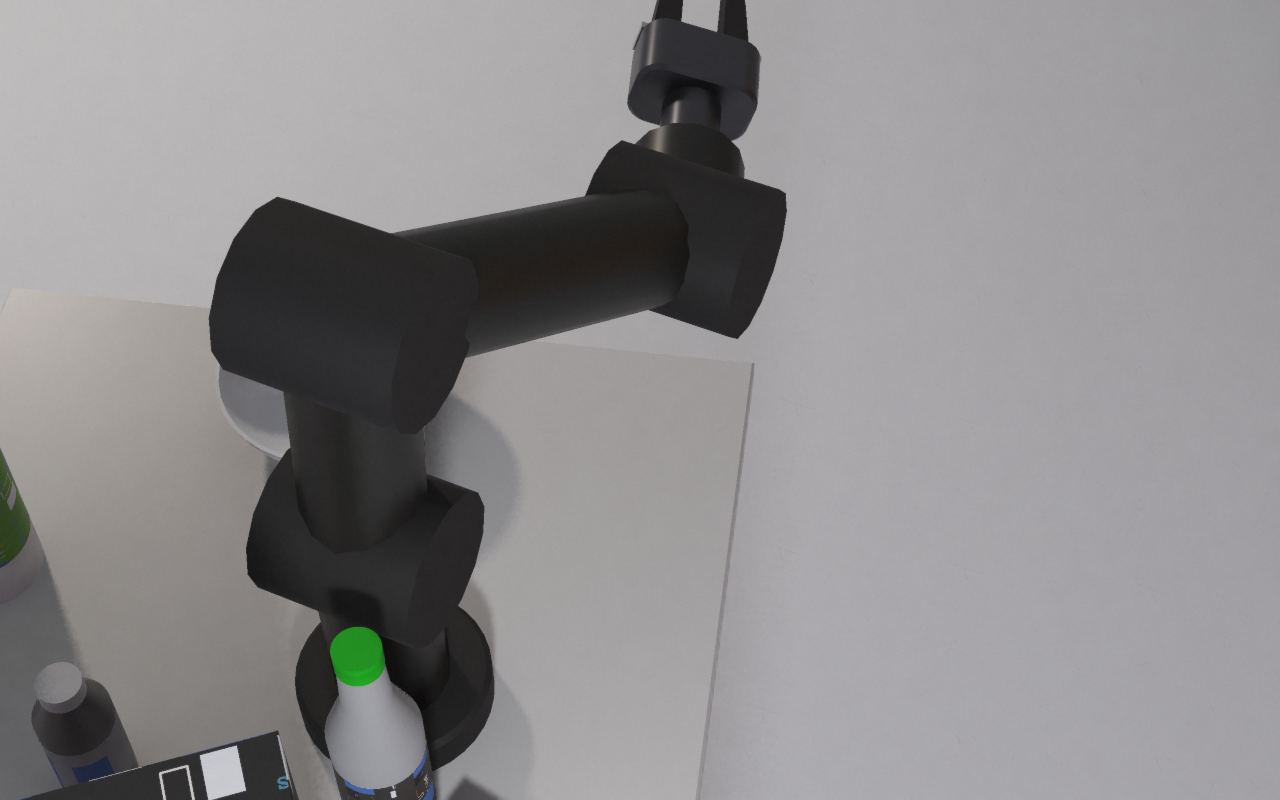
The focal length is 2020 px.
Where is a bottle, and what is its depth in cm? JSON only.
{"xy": [79, 726], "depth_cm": 129.0}
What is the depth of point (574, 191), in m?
2.622
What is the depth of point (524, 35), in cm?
280.5
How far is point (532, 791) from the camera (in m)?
1.366
